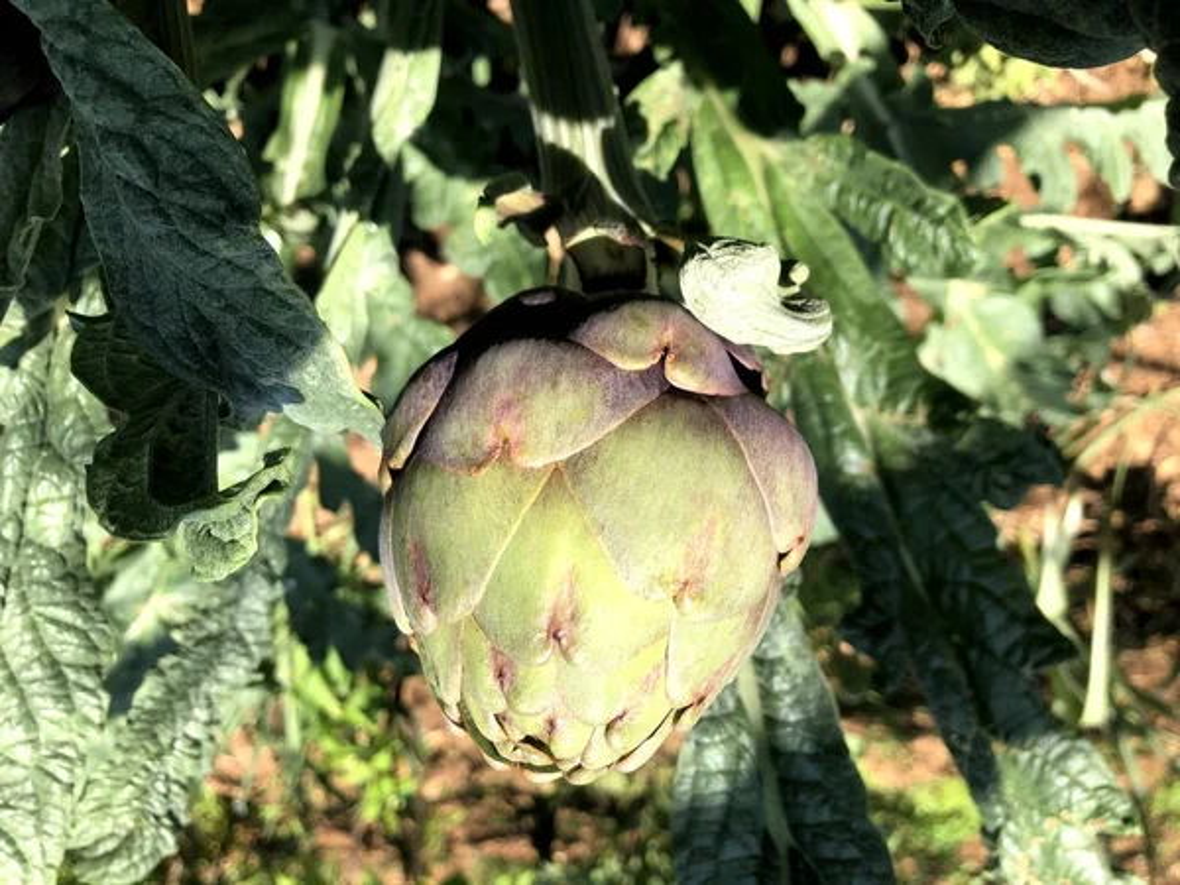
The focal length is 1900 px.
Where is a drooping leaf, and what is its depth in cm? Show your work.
Position in the image: (893, 476)
Opposite edges: (722, 99), (1053, 878)
Size in the image = √((1053 − 722)² + (878 − 99)²) = 846 px
Actual size ≈ 27.0 cm
Distance from the camera = focal length × actual size / size in the image = 1900 × 27.0 / 846 = 60.6 cm
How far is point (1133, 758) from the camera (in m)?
0.79
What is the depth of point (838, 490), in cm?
61.6
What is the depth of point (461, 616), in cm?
45.4
